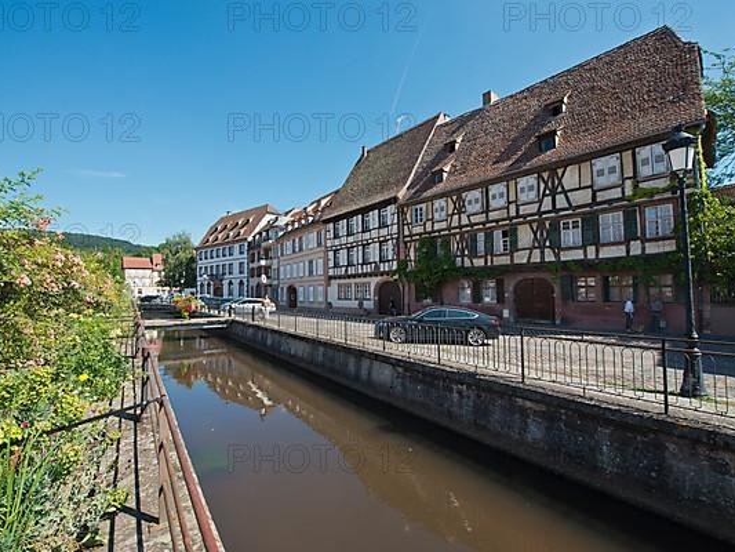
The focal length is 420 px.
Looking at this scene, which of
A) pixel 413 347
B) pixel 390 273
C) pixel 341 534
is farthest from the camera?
pixel 390 273

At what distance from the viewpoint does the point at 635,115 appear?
57.9ft

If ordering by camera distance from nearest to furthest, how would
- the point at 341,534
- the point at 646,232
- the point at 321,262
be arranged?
the point at 341,534 → the point at 646,232 → the point at 321,262

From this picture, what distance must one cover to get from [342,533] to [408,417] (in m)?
5.06

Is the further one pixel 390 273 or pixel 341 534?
pixel 390 273

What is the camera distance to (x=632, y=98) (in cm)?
1836

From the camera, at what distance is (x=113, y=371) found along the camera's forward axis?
21.6 ft

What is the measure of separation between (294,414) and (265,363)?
7.89 meters

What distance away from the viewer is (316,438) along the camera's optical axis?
10.2 meters

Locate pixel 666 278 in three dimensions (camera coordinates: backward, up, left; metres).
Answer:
(-16.52, -0.08, -11.78)

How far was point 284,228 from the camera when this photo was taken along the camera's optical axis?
4430cm

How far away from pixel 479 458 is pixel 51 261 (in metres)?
7.97

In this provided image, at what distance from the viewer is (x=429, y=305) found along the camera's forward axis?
81.5ft

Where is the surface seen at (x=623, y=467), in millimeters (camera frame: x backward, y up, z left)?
(-6297, -2873, -3855)

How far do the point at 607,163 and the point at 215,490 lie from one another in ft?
61.1

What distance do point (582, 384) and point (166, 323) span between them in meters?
23.3

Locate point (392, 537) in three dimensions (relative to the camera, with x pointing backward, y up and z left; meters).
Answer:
(-5.87, -3.69, -0.35)

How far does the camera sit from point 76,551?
111 inches

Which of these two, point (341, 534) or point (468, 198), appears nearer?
point (341, 534)

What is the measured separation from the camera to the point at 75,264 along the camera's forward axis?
702 centimetres

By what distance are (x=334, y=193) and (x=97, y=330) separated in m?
33.5

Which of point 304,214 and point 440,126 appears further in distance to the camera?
point 304,214

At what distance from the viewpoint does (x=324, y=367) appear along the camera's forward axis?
615 inches
